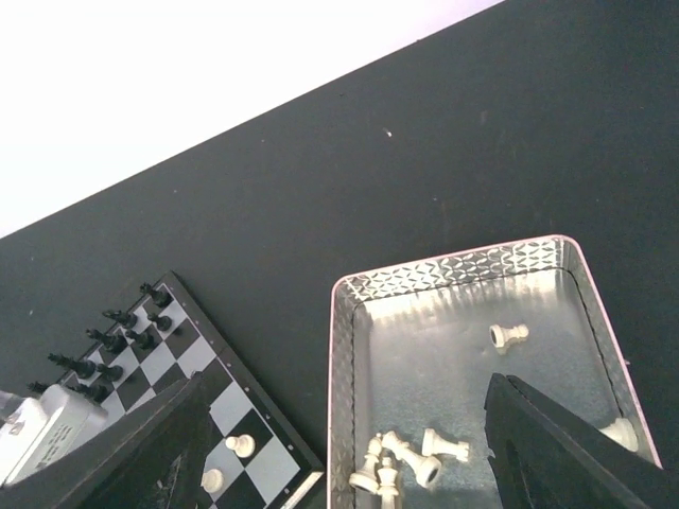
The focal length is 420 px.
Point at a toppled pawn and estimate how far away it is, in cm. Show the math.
Position in the image: (83, 368)
Edge pixels: (54, 363), (93, 371)
Apparent size = √((93 − 54)² + (371 − 363)²) = 40 px
Physical size ≈ 3.6 cm
Distance = focal length × physical size ÷ apparent size = 420 × 3.6 ÷ 40 = 37.8 cm
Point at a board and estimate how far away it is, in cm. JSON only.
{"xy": [277, 476], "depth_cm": 29.1}
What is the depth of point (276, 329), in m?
0.38
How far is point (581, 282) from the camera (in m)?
0.27
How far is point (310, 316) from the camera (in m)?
0.37
